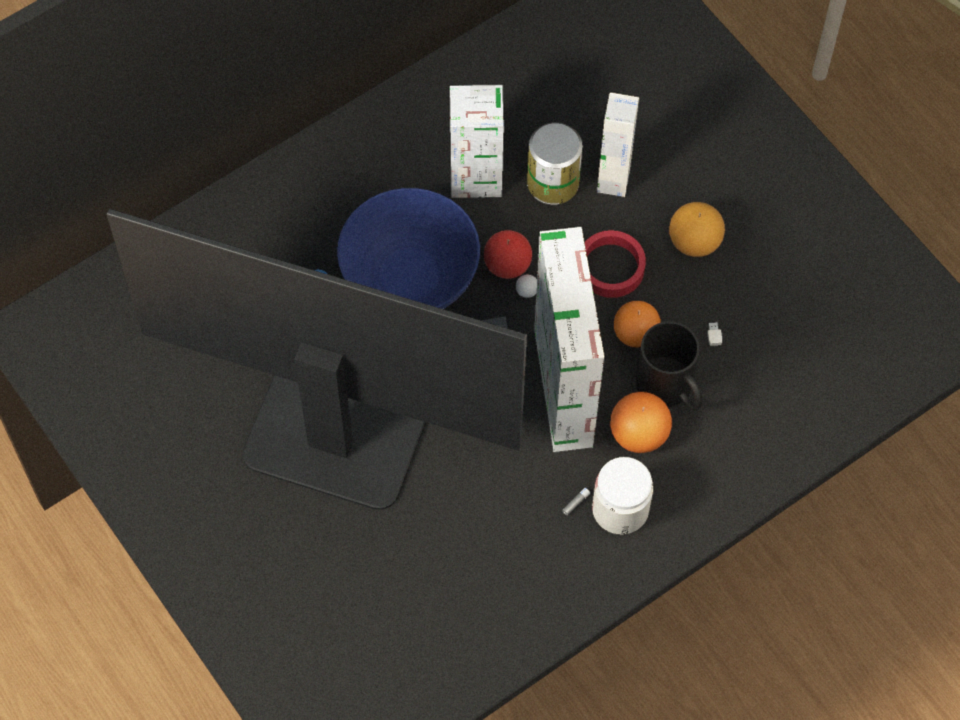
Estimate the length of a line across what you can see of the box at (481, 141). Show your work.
Real span ~ 7.0 cm
Endpoints: (451, 141), (502, 141)
Span in pixels = 502 - 451 = 51 px
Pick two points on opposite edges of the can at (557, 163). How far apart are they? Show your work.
Real span ~ 7.2 cm
Endpoints: (528, 162), (580, 165)
Span in pixels = sqrt((580 - 528)**2 + (165 - 162)**2) = 52 px
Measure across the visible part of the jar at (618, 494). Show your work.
Real span ~ 7.4 cm
Endpoints: (594, 490), (650, 501)
Span in pixels = sqrt((650 - 594)**2 + (501 - 490)**2) = 57 px
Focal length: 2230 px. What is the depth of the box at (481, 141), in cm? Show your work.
Distance = focal length * real span / span in pixels = 2230 * 7.0 / 51 = 306.1 cm
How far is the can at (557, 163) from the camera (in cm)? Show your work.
Distance = focal length * real span / span in pixels = 2230 * 7.2 / 52 = 308.8 cm
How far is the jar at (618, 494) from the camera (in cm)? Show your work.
Distance = focal length * real span / span in pixels = 2230 * 7.4 / 57 = 289.5 cm
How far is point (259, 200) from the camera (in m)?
3.183
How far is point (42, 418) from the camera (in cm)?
303.3
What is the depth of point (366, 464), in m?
2.995
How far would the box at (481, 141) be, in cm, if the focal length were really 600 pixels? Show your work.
Distance = focal length * real span / span in pixels = 600 * 7.0 / 51 = 82.4 cm
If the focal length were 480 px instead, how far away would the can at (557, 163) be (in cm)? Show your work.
Distance = focal length * real span / span in pixels = 480 * 7.2 / 52 = 66.5 cm
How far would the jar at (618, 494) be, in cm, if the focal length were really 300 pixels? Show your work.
Distance = focal length * real span / span in pixels = 300 * 7.4 / 57 = 38.9 cm
